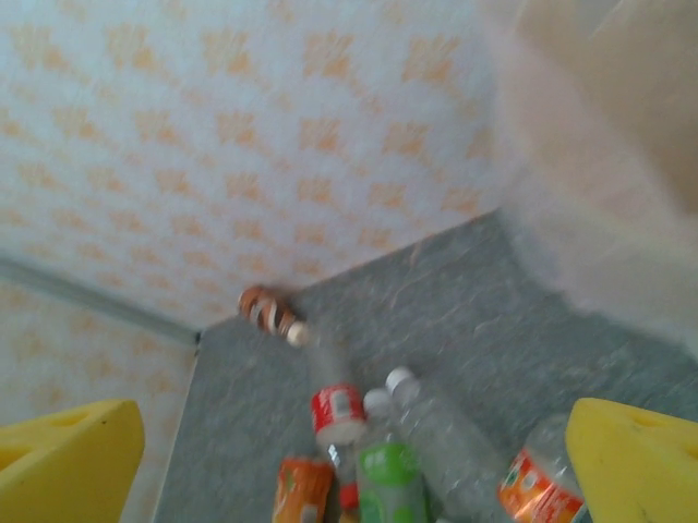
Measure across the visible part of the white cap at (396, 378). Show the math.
True size ≈ 3.2 cm
Edges: (386, 386), (409, 369)
Size in the image = √((409 − 386)² + (386 − 369)²) = 29 px
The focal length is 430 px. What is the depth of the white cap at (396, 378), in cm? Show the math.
Depth = focal length × true size ÷ size in the image = 430 × 3.2 ÷ 29 = 47.4 cm
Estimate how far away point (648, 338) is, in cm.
36.7
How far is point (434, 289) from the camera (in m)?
0.551
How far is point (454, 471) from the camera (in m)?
0.360
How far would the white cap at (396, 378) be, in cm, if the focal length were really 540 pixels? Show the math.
Depth = focal length × true size ÷ size in the image = 540 × 3.2 ÷ 29 = 59.6 cm
